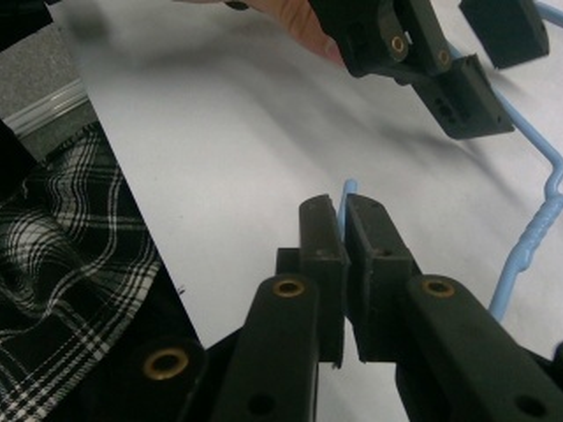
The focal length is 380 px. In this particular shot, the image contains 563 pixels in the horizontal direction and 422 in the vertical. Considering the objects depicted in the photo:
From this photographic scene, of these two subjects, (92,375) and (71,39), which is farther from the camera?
(71,39)

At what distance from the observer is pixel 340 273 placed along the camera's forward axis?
0.250ft

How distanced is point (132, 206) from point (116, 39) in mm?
109

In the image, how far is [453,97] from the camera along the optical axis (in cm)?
14.7

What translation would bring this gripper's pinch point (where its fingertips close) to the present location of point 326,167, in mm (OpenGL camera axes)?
(6, 27, -69)

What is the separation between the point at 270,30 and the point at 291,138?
0.076m

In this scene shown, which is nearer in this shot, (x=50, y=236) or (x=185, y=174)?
(x=185, y=174)

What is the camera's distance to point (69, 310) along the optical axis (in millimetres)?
192

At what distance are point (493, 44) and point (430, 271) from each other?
0.352 ft

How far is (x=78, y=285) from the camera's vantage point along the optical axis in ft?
0.692

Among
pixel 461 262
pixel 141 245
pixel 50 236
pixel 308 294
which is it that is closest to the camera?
pixel 308 294

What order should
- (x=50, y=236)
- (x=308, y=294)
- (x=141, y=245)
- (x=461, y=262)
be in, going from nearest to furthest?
(x=308, y=294)
(x=461, y=262)
(x=50, y=236)
(x=141, y=245)

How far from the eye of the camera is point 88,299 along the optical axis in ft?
0.688

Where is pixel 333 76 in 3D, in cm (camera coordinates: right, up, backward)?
(2.8, 7.1, -20.1)

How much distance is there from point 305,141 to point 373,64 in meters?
0.069

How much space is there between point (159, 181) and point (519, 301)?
0.552 ft

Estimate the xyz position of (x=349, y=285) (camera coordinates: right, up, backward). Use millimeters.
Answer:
(16, -17, -87)

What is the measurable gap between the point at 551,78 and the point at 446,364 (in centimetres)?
18.7

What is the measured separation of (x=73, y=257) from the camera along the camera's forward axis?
0.236 meters

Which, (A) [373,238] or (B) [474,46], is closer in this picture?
(A) [373,238]

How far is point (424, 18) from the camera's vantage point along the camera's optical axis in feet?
0.408

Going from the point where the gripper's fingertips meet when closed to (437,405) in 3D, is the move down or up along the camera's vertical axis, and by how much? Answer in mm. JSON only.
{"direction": "down", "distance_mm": 23}

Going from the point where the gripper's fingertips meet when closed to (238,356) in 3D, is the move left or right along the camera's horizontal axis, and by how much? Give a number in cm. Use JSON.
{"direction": "left", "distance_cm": 2.1}

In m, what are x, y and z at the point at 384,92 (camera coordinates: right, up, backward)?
(0.053, 0.060, -0.192)

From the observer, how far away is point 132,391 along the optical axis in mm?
50

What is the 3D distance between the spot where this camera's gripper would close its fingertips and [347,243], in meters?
0.015

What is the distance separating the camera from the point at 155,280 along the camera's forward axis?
24.7 cm
